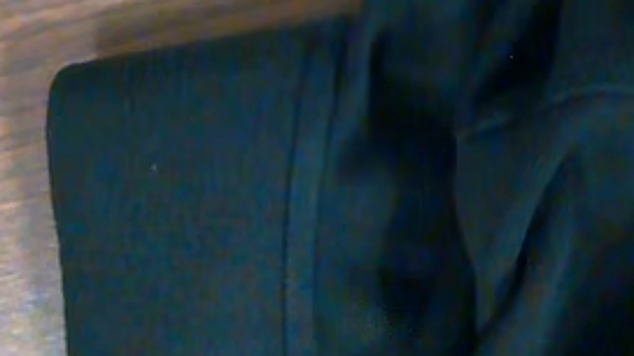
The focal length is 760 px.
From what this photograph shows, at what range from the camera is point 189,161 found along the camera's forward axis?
17.9 cm

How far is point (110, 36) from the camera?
19.2cm

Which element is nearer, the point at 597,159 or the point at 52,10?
the point at 597,159

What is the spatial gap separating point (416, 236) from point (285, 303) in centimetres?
3.5

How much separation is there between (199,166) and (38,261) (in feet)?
0.181

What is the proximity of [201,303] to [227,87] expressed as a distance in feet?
0.167

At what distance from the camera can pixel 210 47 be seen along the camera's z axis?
18.1 cm

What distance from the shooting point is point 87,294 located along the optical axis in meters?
0.187

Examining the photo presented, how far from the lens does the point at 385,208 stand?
17.9 centimetres

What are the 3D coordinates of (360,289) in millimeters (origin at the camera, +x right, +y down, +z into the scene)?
(11, 27, 182)

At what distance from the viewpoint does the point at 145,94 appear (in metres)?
0.180

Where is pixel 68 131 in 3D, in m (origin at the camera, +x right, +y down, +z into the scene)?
(-0.056, -0.011, 0.184)

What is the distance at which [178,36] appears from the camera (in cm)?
19.1

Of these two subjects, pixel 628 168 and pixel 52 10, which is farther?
pixel 52 10

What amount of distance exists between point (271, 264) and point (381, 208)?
29 millimetres

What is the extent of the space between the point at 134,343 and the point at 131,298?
1.0 centimetres

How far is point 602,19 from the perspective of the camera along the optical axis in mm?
167

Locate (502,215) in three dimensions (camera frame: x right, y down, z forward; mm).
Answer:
(43, 9, 172)

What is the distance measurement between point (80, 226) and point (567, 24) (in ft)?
0.401

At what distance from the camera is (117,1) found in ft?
0.622
